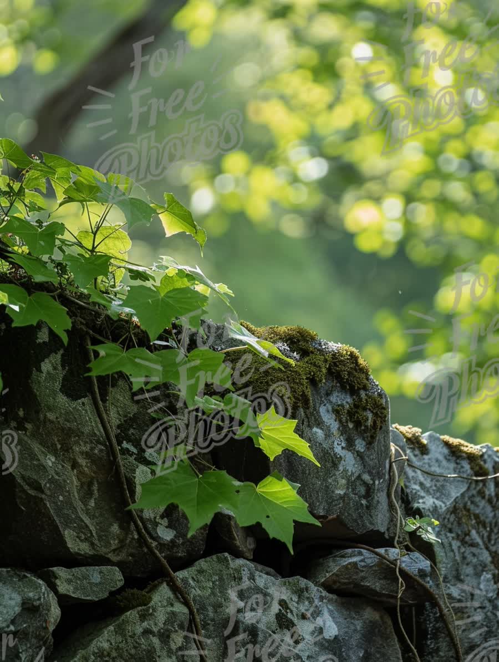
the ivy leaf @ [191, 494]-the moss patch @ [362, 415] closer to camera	The ivy leaf
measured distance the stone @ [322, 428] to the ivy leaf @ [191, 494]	18.9 cm
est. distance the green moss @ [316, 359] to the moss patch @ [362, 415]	6.4 cm
